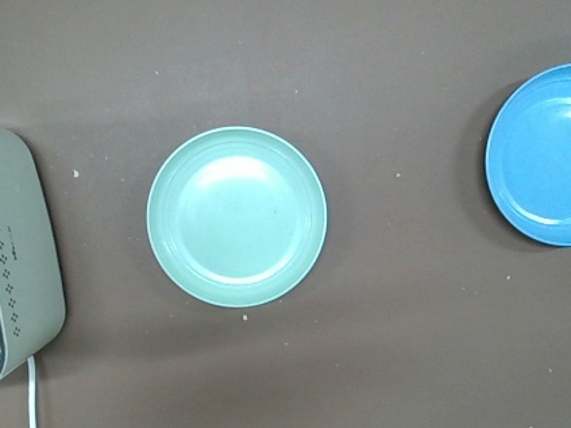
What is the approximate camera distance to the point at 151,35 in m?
0.586

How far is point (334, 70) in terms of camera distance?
23.86 inches

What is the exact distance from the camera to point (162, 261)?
1.888 ft

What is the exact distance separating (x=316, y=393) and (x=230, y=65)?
1.298 feet

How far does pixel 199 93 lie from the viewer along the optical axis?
0.594 metres

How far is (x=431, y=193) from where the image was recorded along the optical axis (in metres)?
0.621

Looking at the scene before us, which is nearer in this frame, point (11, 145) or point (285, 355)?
point (11, 145)

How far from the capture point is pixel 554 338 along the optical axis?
64.3 cm

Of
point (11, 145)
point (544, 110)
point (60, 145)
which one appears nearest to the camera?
point (11, 145)

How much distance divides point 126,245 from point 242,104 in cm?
20.8

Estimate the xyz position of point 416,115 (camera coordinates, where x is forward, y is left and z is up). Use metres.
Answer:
(0.616, -0.147, 0.110)

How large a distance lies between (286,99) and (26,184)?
29.6cm

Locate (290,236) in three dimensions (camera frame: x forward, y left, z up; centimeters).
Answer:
(60.1, -0.5, -2.7)

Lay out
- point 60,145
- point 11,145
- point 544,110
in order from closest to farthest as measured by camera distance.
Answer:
point 11,145 → point 60,145 → point 544,110

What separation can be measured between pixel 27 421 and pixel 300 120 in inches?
19.12

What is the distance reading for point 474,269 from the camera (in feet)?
2.067

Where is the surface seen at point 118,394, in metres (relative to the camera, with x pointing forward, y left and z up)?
(0.601, 0.202, -0.218)

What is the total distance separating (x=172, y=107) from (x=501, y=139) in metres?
0.371

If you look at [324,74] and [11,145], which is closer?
[11,145]

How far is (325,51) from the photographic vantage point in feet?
1.983

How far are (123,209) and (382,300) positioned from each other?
321 millimetres

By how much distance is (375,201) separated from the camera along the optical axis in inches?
24.29

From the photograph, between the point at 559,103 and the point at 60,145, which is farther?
the point at 559,103
